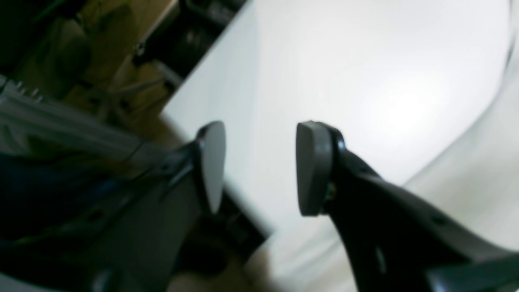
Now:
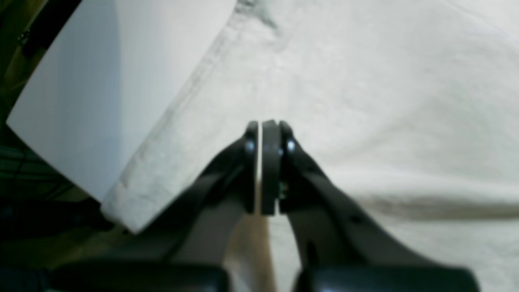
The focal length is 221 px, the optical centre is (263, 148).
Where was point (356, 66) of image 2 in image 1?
[481, 92]
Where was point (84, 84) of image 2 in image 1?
[228, 91]
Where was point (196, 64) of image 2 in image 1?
[322, 81]
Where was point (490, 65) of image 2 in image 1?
out of view
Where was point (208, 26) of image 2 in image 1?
[334, 51]
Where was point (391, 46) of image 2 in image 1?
out of view
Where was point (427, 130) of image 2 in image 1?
out of view
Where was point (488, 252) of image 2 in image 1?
out of view
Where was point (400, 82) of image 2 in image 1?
out of view
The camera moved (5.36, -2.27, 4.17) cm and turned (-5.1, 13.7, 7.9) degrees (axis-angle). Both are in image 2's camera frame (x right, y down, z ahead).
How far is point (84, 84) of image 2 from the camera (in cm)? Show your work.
Same point in image 1: (228, 91)
Lens distortion: small
Without the rotation = (228, 91) rotated by (5.1, -13.7, -7.9) degrees = (159, 74)
Parallax in x = 159 - 84 = 75 px
Pixels from centre = 159 - 263 = -104 px
Depth = (focal length × move right - pixels from centre × move ahead) / parallax = (221 × 5.36 - (-104) × 4.17) / 75 = (1184.56 - (-433.68)) / 75 = 1618.24 / 75 = 21.6 cm
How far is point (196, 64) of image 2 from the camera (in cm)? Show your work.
Same point in image 1: (322, 81)
Lens distortion: small
Without the rotation = (322, 81) rotated by (5.1, -13.7, -7.9) degrees = (258, 57)
Parallax in x = 258 - 196 = 62 px
Pixels from centre = 258 - 263 = -5 px
Depth = (focal length × move right - pixels from centre × move ahead) / parallax = (221 × 5.36 - (-5) × 4.17) / 62 = (1184.56 - (-20.85)) / 62 = 1205.41 / 62 = 19.4 cm
